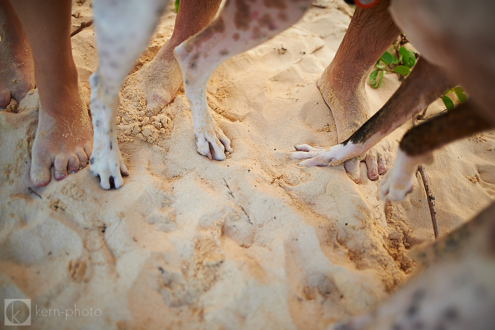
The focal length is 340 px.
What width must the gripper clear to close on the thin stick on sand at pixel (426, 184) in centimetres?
0.9 cm

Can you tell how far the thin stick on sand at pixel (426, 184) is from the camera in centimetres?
56.4 cm

